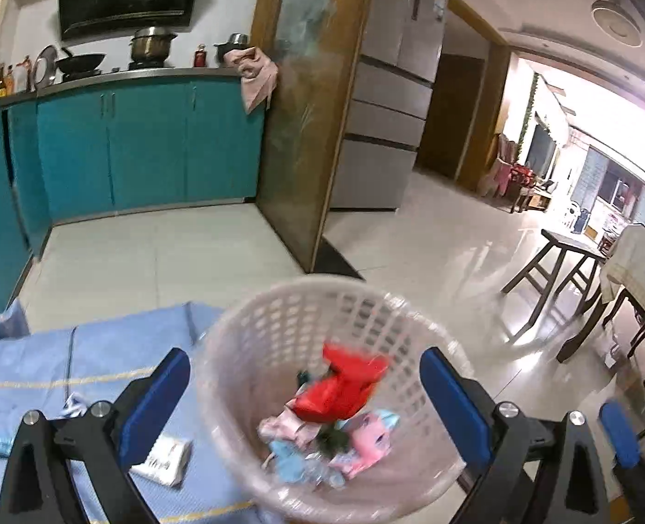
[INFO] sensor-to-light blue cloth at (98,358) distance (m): 0.225
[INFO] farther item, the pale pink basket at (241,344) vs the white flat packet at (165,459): pale pink basket
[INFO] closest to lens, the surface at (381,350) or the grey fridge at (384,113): surface at (381,350)
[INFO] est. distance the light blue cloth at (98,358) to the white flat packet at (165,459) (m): 0.151
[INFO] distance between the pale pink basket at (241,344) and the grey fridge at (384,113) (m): 1.639
